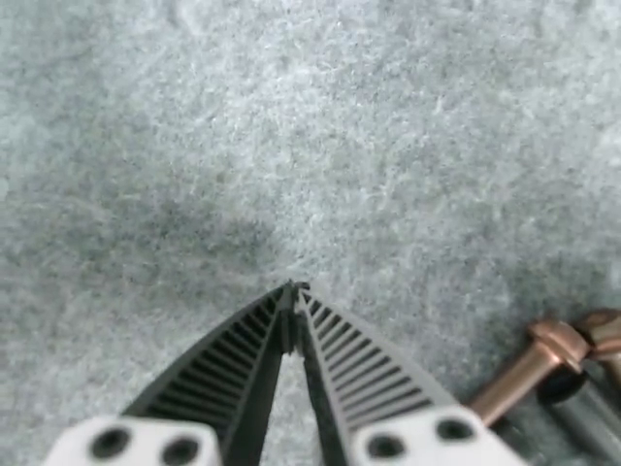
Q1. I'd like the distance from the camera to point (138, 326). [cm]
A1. 15.5 cm.

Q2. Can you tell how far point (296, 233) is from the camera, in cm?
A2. 15.6 cm.

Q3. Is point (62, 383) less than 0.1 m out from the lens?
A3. Nope.

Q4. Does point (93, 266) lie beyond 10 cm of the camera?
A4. Yep.

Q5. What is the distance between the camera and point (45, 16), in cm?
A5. 16.9 cm.

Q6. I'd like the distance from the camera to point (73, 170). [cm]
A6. 16.1 cm.

